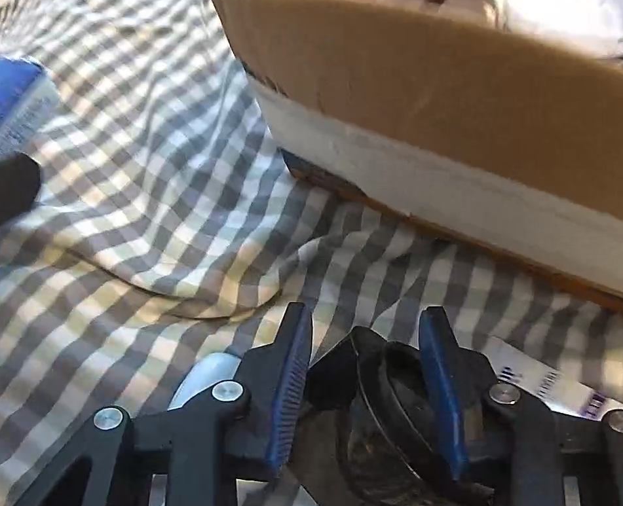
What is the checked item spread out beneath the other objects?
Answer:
A checked cloth
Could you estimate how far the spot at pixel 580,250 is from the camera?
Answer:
0.111 metres
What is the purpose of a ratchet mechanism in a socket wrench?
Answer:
It allows the wrench to turn a fastener in one direction while swinging back freely in the other.
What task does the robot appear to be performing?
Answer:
Picking up an object
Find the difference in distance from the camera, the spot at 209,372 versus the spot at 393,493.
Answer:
0.050 metres
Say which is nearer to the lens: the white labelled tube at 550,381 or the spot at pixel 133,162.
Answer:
the white labelled tube at 550,381
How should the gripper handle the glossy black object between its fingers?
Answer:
It should close slowly and hold the object gently but firmly to avoid scratching or dropping it.
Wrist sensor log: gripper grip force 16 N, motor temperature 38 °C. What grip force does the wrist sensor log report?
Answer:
The reported grip force is 16 N.
